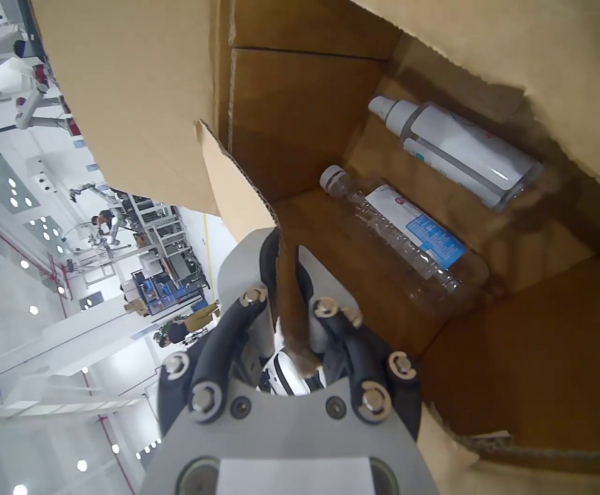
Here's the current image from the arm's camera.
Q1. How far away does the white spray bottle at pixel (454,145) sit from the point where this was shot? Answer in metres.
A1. 0.156 metres

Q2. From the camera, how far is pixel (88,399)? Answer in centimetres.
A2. 420.2 centimetres

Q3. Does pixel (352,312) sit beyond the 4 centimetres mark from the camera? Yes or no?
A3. yes

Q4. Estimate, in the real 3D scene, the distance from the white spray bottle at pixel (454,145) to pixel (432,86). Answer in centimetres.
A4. 6.2 centimetres

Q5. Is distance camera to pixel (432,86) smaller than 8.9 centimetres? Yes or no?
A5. no

